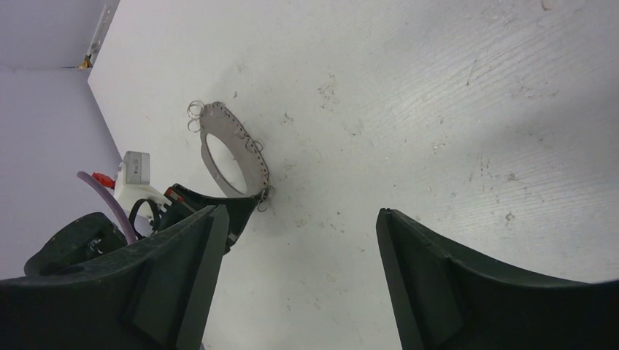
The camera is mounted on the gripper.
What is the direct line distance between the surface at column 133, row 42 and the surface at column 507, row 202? approx. 0.627 m
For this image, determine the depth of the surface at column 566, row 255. approx. 0.240 m
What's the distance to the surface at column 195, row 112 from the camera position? approx. 0.497 m
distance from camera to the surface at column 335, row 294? approx. 0.408 m
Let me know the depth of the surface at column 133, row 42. approx. 0.566 m
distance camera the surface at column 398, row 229 approx. 0.118 m
